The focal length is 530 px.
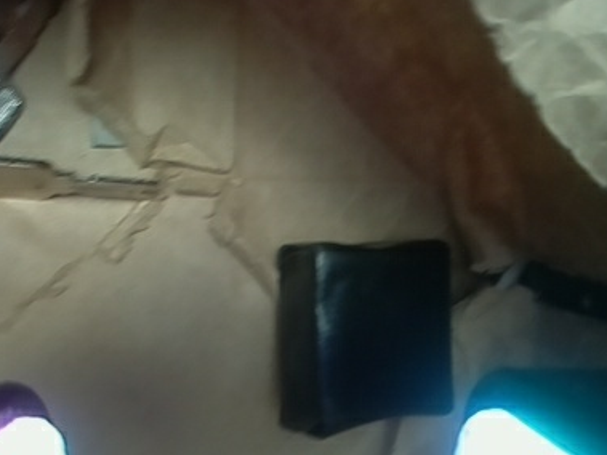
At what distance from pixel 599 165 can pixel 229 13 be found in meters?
0.11

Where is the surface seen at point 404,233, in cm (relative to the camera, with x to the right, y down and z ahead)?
(3.1, 0.2, 16.7)

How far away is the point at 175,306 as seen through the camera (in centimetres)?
14.2

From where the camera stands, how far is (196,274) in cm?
14.5

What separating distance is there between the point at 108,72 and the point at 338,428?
107 millimetres

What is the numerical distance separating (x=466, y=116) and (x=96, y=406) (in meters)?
0.13

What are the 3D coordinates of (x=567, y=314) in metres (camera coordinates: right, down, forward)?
(0.068, 0.022, 0.140)

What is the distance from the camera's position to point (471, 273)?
157 millimetres

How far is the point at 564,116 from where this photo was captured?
64 millimetres

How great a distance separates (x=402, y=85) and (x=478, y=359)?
0.08 meters

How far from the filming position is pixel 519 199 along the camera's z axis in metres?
0.15

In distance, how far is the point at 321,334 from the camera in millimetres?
126

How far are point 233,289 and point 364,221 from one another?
4.5cm

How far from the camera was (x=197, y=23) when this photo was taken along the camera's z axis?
14.3 cm

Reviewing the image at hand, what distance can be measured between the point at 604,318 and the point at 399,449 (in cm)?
6.8

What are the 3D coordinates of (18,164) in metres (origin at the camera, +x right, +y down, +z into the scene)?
(-0.064, -0.014, 0.113)

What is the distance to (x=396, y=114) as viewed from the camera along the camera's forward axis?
0.16 metres

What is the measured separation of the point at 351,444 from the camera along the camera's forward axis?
15.9 centimetres
